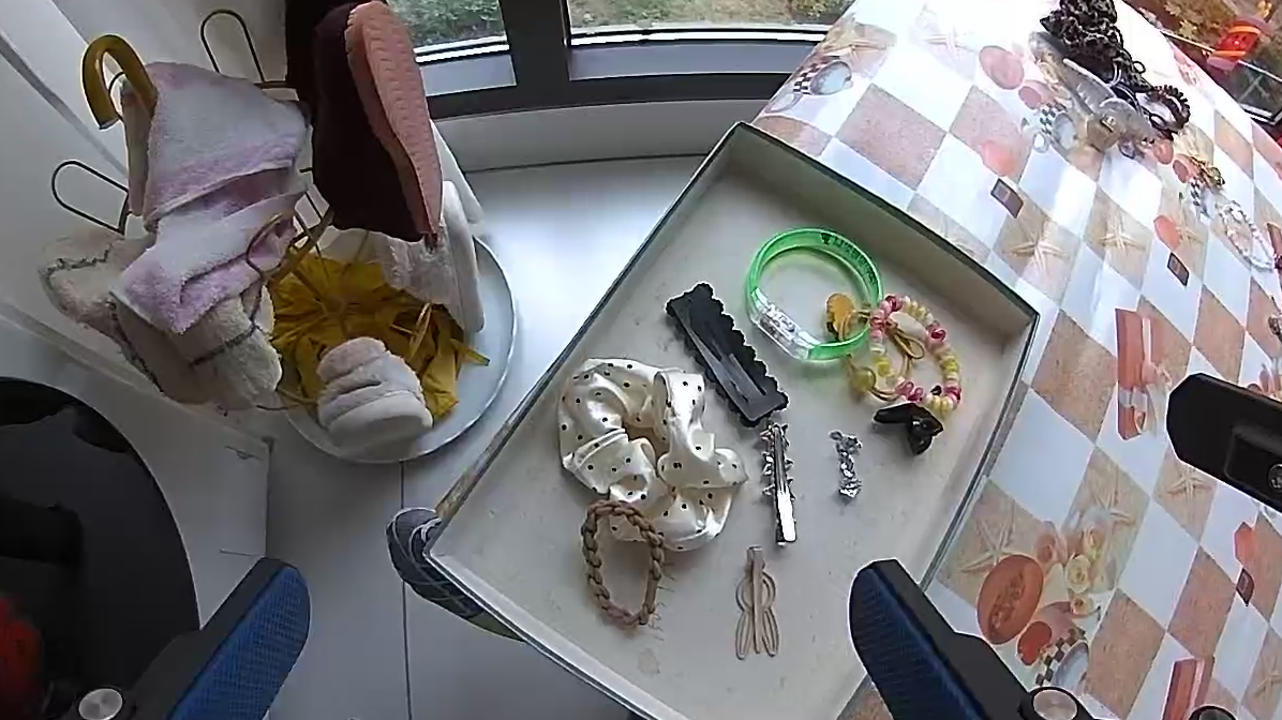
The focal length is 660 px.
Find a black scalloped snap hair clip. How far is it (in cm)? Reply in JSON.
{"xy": [729, 361], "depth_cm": 34.0}
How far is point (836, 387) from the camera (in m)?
0.336
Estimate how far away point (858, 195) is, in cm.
34.1
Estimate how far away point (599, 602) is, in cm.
31.3
